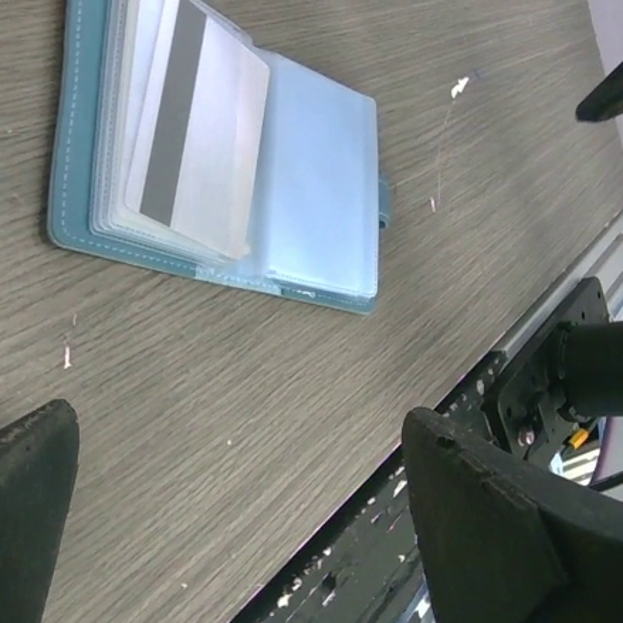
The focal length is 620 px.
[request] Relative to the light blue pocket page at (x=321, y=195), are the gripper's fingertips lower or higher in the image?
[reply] lower
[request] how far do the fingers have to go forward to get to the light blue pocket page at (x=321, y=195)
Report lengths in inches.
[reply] 5.2 inches
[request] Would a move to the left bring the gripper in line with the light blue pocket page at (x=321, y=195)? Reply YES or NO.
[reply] NO
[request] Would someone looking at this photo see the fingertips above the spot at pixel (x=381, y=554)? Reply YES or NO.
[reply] YES
